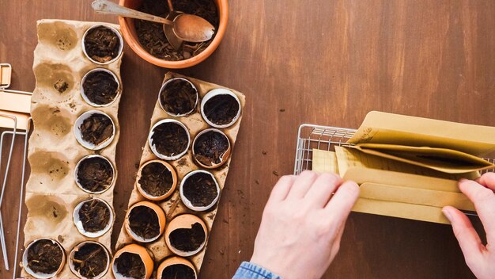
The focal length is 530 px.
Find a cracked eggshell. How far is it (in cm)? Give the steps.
Location: (160, 221)
Endpoints: (129, 235), (162, 209)
Size in pixels = √((162 - 129)² + (235 - 209)²) = 42 px
Physical size ≈ 4.6 cm
Distance = focal length × physical size / size in pixels = 530 × 4.6 / 42 = 58.0 cm
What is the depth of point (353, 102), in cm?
61.8
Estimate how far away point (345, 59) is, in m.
0.62
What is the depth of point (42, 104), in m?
0.60
